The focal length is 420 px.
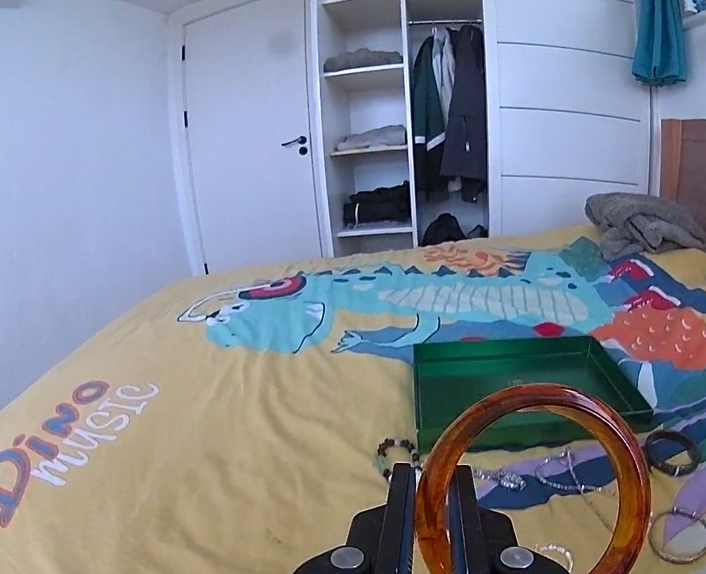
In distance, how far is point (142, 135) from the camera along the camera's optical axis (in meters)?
2.196

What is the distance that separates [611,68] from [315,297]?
1.559 m

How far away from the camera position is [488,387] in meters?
0.558

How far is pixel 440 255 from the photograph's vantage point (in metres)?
1.269

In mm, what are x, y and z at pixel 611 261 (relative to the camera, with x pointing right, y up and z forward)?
(642, 88, 912)

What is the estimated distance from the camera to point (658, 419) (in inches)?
15.99

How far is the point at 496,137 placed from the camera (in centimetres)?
159.5

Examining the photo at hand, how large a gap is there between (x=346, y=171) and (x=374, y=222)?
0.349 meters

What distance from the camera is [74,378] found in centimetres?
78.9

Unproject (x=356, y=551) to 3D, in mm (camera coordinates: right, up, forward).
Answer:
(-1, -54, 74)

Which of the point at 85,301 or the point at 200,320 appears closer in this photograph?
the point at 200,320

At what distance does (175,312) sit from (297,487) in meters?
0.808

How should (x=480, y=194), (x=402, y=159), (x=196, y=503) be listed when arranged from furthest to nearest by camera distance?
(x=402, y=159) → (x=480, y=194) → (x=196, y=503)

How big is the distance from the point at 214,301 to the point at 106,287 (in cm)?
123.9

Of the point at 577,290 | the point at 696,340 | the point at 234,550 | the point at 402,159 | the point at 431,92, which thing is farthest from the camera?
the point at 402,159

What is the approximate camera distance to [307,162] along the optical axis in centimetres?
235.9

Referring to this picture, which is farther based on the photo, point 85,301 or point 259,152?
point 259,152

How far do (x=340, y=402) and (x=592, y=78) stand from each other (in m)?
1.687

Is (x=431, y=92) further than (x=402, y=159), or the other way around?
(x=402, y=159)

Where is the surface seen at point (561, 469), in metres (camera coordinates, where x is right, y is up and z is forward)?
(0.226, -0.196, 0.383)

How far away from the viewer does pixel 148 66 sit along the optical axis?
2.141 meters

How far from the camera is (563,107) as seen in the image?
148.5 cm

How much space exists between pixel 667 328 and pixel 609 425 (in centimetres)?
65.6
